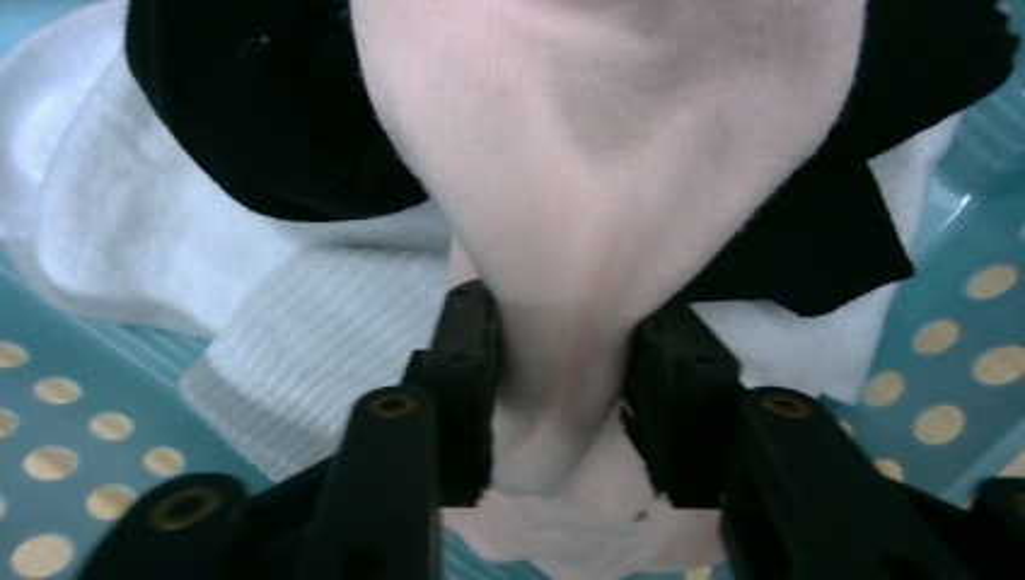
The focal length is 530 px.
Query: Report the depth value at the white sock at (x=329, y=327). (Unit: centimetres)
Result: That's 12.8 cm.
